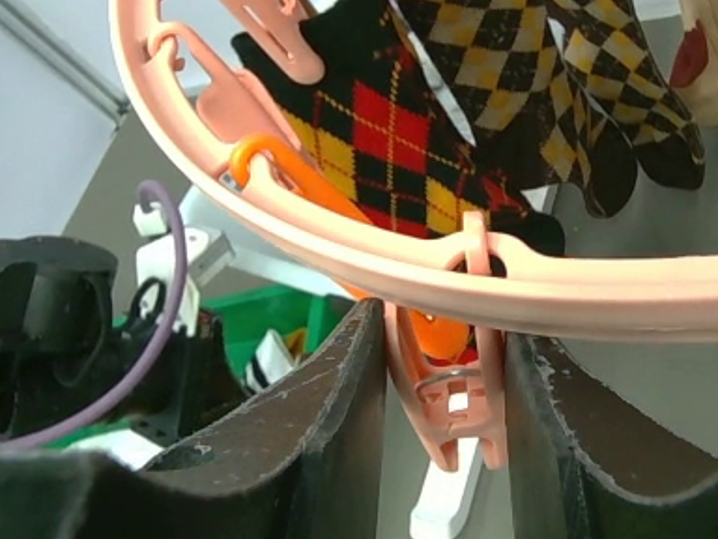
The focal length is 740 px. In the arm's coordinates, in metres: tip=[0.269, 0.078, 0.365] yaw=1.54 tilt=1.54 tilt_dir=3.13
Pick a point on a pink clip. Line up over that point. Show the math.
Pink clip: pixel (427, 386)
Spot straight below the gripper: (448, 315)
Error right in the picture ≈ -0.009 m
Error up in the picture ≈ -0.010 m
Picture right, in the arm's axes = (cos(yaw), sin(yaw)) = (cos(1.54), sin(1.54)) = (0.031, 1.000)
Picture up, in the arm's axes = (-sin(yaw), cos(yaw)) = (-1.000, 0.031)
Move = error right × picture right + error up × picture up = -0.009 × (0.031, 1.000) + (-0.010) × (-1.000, 0.031) = (0.010, -0.009) m
New position = tip + move = (0.269, 0.078) + (0.010, -0.009) = (0.279, 0.069) m
Distance to move = √(0.010² + (-0.009)²) = 0.013 m
Lined up already (within 0.02 m)? 0.013 < 0.02, so yes
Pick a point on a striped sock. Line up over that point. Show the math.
Striped sock: pixel (711, 73)
Spot straight below the gripper: (448, 315)
Error right in the picture ≈ 0.076 m
Error up in the picture ≈ 0.269 m
Picture right, in the arm's axes = (cos(yaw), sin(yaw)) = (cos(1.54), sin(1.54)) = (0.031, 1.000)
Picture up, in the arm's axes = (-sin(yaw), cos(yaw)) = (-1.000, 0.031)
Move = error right × picture right + error up × picture up = 0.076 × (0.031, 1.000) + 0.269 × (-1.000, 0.031) = (-0.267, 0.084) m
New position = tip + move = (0.269, 0.078) + (-0.267, 0.084) = (0.002, 0.162) m
Distance to move = √((-0.267)² + 0.084²) = 0.280 m
Lined up already (within 0.02 m)? 0.280 ≥ 0.02, so no
